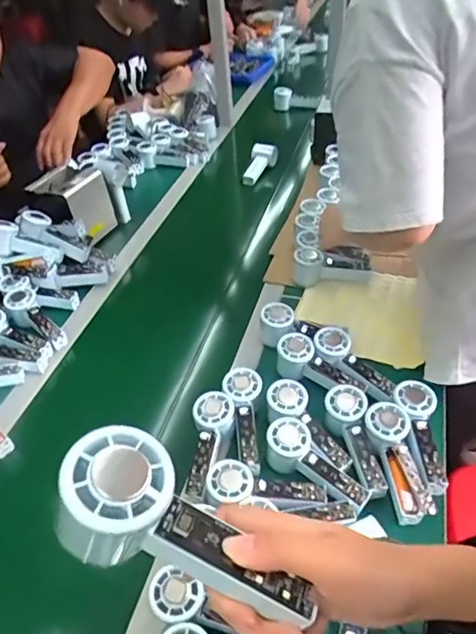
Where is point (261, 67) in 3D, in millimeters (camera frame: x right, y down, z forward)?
(80, -864, 1722)

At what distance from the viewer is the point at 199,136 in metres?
1.426

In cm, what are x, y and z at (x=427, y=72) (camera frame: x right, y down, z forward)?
(20.5, -26.5, 53.9)

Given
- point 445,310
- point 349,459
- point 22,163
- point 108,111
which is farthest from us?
point 108,111

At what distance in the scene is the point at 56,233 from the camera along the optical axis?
0.993 metres

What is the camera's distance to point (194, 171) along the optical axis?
4.371 feet

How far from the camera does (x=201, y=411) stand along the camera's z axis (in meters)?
0.698

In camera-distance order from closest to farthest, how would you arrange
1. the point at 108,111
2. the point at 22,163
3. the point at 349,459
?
1. the point at 349,459
2. the point at 22,163
3. the point at 108,111

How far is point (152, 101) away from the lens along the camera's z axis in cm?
151.8

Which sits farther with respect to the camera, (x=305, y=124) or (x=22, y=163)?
(x=305, y=124)

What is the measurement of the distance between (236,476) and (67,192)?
0.704 metres

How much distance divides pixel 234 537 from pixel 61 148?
3.844 ft

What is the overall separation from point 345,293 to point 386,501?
0.402 metres

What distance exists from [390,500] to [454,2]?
56.7 centimetres

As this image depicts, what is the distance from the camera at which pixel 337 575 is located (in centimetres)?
25.3

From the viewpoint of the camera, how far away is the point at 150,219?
1.368 m

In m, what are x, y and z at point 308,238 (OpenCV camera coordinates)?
(0.138, -0.154, 0.979)

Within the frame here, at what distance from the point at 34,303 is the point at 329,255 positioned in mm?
566

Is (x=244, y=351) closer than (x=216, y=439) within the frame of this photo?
No

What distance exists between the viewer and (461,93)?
1.800 feet

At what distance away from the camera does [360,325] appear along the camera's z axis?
892 mm

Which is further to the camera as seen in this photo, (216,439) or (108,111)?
(108,111)

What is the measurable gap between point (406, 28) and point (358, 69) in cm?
6.8
